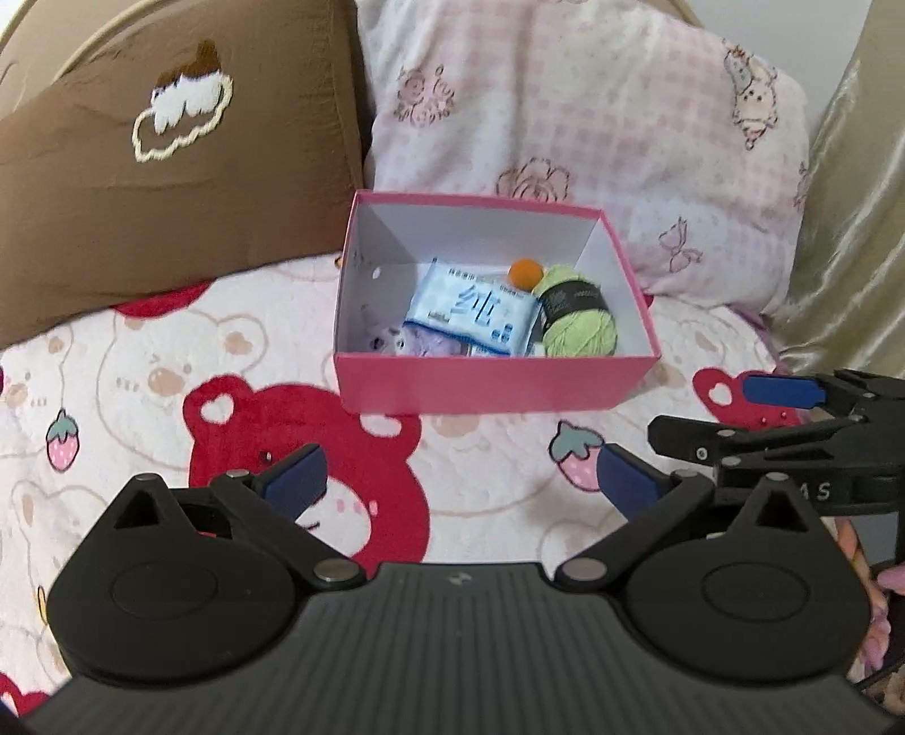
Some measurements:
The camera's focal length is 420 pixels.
### left or right: which way does the purple plush toy go to reach the brown pillow @ (169, 169)?
left

### The blue wipes pack is the destination. Which way should the brown pillow @ (169, 169) be pushed: left or right?
right

### Horizontally in the photo, is the path from the brown pillow @ (169, 169) to the green yarn ball @ (576, 322) to the right or to the left?
right

### Is the 5.5 inches finger gap too small to fit the blue wipes pack? Return a boolean.
false

### Where the brown pillow @ (169, 169) is the reference, is the pink checked pillow @ (565, 124) right or left of it in the photo?
right

### With the pink box @ (486, 389) as the goal, is the required motion of the brown pillow @ (169, 169) to the left or to the right in the image?
right

